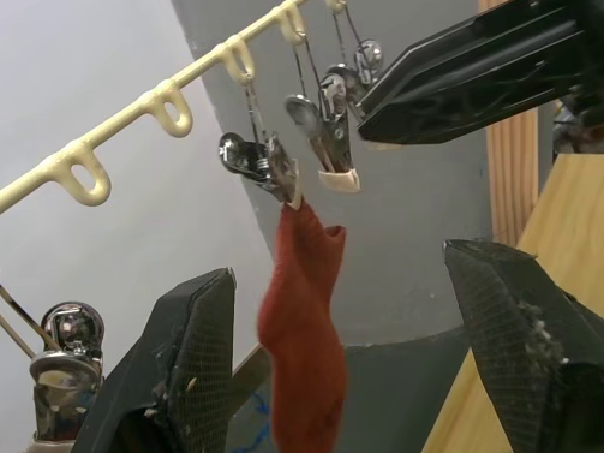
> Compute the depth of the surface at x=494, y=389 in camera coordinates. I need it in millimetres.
84
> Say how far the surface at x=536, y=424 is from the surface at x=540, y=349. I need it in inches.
0.5
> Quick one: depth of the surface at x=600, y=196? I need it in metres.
0.453
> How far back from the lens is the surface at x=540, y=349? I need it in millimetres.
66
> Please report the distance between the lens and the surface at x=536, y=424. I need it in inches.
2.7
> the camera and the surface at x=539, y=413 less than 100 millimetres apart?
Yes.
